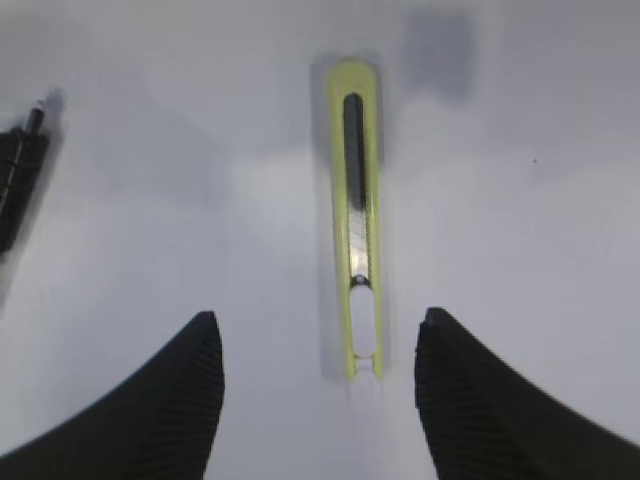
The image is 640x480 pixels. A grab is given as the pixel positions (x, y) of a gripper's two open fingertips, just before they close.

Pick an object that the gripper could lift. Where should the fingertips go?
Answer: [[283, 291], [437, 250]]

